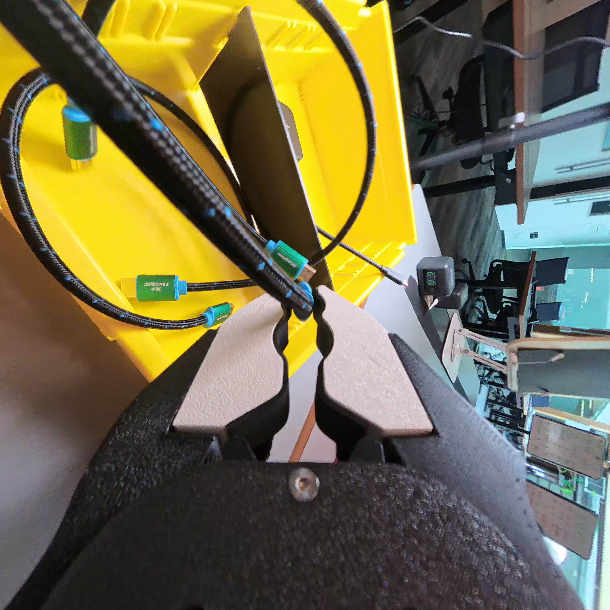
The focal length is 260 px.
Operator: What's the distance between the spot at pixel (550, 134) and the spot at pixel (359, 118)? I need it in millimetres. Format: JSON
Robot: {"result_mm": 325}
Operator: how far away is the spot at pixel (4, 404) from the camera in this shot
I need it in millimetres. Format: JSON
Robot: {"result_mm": 152}
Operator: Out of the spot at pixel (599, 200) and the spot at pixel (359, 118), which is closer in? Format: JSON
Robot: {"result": "spot at pixel (359, 118)"}
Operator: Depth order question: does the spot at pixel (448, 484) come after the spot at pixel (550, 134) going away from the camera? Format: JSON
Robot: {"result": false}
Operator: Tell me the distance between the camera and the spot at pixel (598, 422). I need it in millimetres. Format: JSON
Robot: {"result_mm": 4510}
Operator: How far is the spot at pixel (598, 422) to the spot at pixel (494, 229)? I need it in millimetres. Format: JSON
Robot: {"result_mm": 3855}
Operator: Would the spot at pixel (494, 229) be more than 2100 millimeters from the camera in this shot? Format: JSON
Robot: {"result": true}
